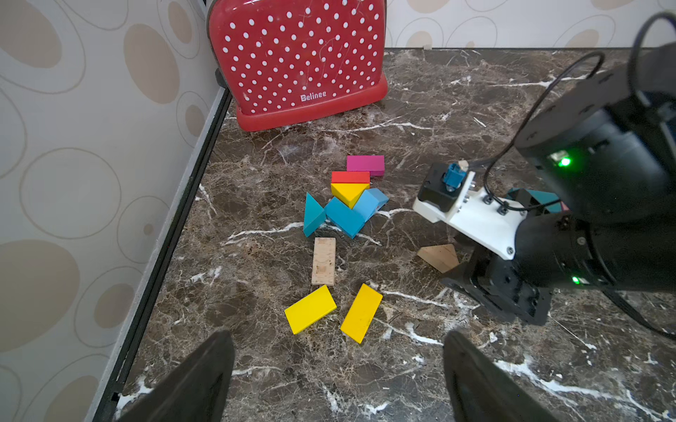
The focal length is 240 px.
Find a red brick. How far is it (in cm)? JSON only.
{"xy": [350, 177], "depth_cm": 37.0}
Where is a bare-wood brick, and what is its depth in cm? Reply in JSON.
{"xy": [324, 261], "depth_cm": 31.9}
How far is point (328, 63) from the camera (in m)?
0.355
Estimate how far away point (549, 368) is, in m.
0.265
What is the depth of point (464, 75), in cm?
46.5
